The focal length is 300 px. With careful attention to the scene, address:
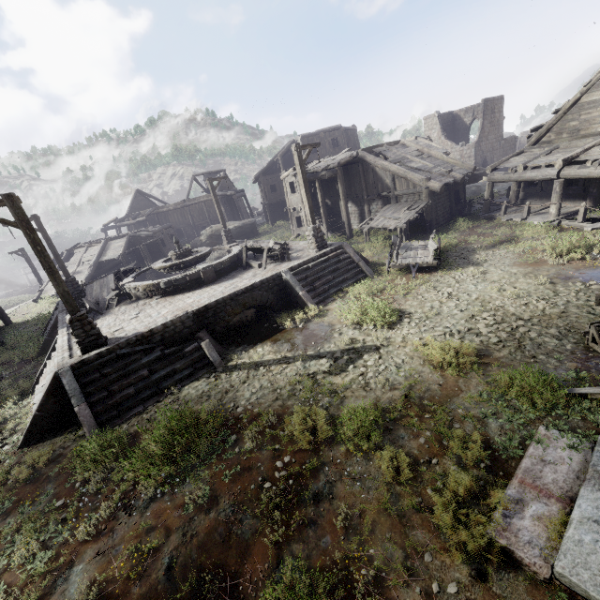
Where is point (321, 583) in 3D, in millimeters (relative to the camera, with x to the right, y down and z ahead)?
(307, 4128, 4367)

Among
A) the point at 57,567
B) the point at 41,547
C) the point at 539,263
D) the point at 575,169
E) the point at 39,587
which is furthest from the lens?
the point at 575,169

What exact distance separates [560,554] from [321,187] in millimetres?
22010

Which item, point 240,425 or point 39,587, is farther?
point 240,425

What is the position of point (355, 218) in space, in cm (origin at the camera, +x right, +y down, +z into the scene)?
(439, -638, 2361)

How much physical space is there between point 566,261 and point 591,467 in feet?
31.4

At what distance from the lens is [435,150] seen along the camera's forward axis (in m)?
21.7

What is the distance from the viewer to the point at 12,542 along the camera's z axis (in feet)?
18.4

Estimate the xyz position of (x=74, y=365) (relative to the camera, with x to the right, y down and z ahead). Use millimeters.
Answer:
(-6517, 1883, 8672)

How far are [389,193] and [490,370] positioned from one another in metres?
16.2

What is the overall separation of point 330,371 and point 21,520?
728cm

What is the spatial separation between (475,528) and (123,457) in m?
7.24

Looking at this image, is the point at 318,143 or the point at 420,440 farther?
the point at 318,143

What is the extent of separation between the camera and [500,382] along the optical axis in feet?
20.9

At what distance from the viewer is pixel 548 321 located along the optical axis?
809 centimetres

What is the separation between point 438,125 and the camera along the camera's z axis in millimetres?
34438

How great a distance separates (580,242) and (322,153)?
2520cm

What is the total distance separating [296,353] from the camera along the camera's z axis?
9461 millimetres

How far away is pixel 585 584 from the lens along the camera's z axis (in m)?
3.32

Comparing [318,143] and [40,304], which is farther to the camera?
[40,304]

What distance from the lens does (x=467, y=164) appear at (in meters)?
20.3

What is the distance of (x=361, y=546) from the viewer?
186 inches

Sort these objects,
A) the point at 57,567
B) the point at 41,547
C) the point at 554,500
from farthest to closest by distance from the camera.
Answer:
the point at 41,547 > the point at 57,567 > the point at 554,500
